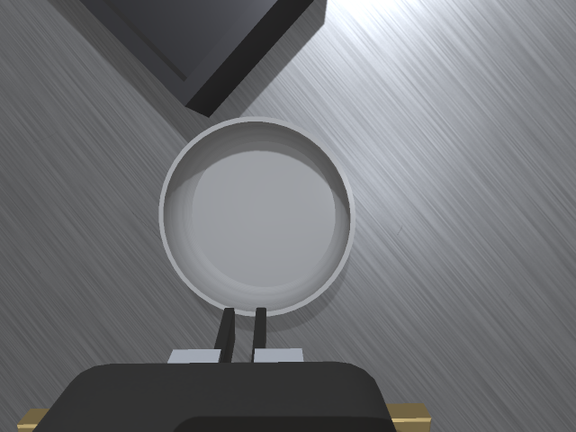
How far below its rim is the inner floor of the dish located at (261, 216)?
1.8 centimeters
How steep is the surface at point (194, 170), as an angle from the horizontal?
56 degrees
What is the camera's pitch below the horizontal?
80 degrees
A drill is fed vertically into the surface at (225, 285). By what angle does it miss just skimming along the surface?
34 degrees
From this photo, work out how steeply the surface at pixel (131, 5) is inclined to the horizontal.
0 degrees
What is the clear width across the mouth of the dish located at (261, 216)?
8.9 centimeters
